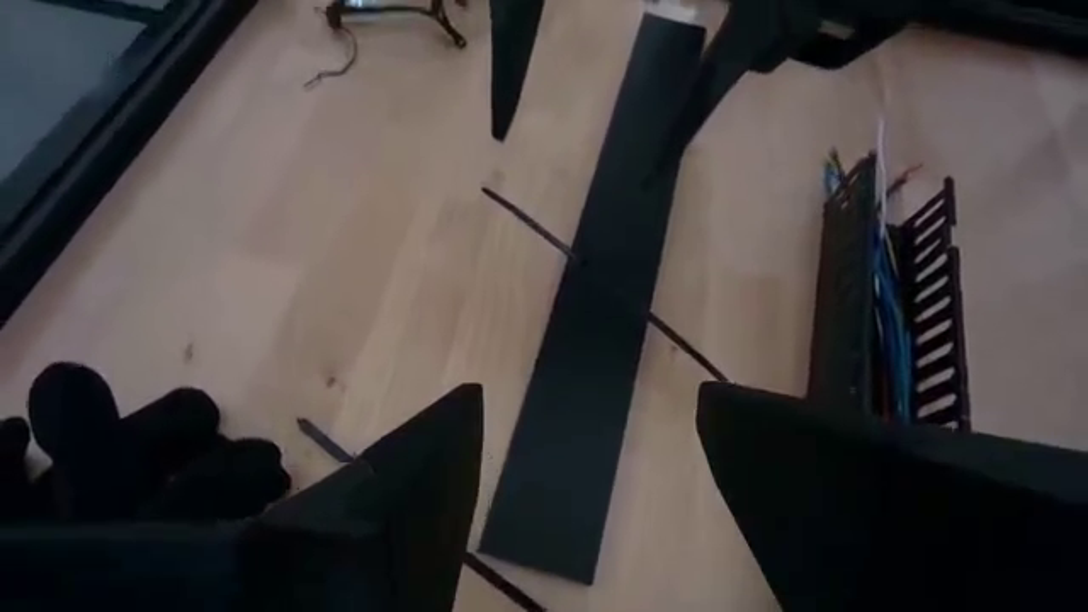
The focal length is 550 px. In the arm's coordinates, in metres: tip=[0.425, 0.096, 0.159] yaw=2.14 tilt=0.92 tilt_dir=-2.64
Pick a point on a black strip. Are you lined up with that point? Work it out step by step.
Black strip: pixel (549, 504)
Going straight down, the gripper lands at: (541, 544)
Gap right in the picture ~ 0.004 m
Gap up in the picture ~ 0.017 m
Picture right, in the arm's axes = (cos(yaw), sin(yaw)) = (cos(2.14), sin(2.14)) = (-0.539, 0.842)
Picture up, in the arm's axes = (-sin(yaw), cos(yaw)) = (-0.842, -0.539)
Move = gap right * picture right + gap up * picture up = 0.004 * (-0.539, 0.842) + 0.017 * (-0.842, -0.539) = (-0.016, -0.006) m
Target = tip + move = (0.425, 0.096) + (-0.016, -0.006) = (0.409, 0.090) m
Length of the move = sqrt((-0.016)**2 + (-0.006)**2) = 0.017 m
Lined up (within 0.02 m)? 0.017 < 0.02, so yes
